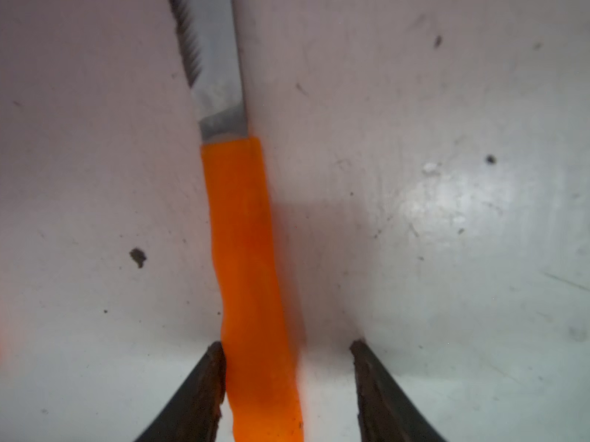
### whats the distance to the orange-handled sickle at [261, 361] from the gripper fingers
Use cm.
Around 1.5 centimeters to the orange-handled sickle at [261, 361].

